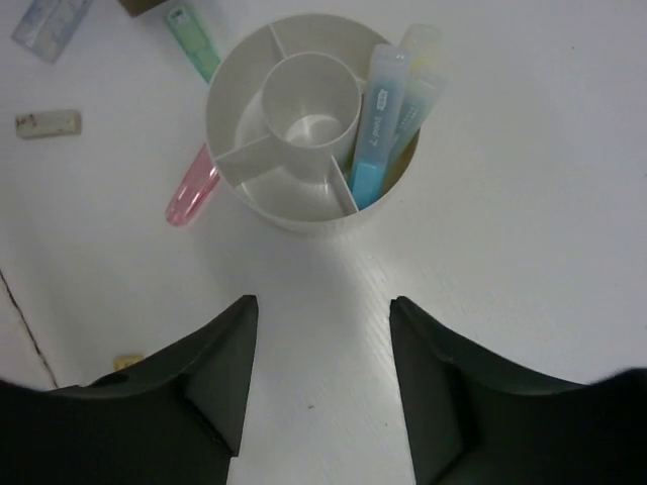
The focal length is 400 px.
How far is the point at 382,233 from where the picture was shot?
1.156ft

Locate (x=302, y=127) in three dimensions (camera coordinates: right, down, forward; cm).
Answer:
(-2.1, -8.8, 29.2)

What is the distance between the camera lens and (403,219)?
0.353m

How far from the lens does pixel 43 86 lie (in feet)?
1.209

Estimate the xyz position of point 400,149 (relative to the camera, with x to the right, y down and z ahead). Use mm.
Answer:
(47, -66, 265)

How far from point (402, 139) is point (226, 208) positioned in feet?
0.569

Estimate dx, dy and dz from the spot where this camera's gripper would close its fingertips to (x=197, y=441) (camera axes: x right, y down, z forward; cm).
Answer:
(-2.4, 1.8, -6.9)

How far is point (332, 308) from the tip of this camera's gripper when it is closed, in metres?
0.201

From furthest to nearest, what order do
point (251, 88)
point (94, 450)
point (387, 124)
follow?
point (251, 88) > point (387, 124) > point (94, 450)

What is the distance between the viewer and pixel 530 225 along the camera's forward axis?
35.1 cm

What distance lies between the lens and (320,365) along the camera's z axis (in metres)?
0.343

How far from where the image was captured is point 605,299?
345mm

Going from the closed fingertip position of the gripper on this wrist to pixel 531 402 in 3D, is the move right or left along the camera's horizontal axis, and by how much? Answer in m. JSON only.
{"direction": "right", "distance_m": 0.027}

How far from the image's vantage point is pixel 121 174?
360mm

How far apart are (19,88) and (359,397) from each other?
1.384 feet

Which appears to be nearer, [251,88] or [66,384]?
[251,88]

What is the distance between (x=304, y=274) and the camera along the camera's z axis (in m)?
0.350

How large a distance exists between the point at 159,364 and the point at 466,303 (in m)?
0.305

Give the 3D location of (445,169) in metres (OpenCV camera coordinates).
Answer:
(0.103, -0.070, 0.357)

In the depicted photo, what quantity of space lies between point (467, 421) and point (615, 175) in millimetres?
380

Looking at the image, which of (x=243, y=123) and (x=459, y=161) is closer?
(x=243, y=123)

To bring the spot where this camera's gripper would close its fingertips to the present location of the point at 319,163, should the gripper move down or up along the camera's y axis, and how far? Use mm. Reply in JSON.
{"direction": "up", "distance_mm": 80}

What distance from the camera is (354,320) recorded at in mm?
346

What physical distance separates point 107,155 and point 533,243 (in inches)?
15.47

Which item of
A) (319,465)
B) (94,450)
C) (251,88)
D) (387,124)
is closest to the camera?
(94,450)

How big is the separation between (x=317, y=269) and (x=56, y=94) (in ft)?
0.968

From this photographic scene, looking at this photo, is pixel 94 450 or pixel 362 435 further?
pixel 362 435
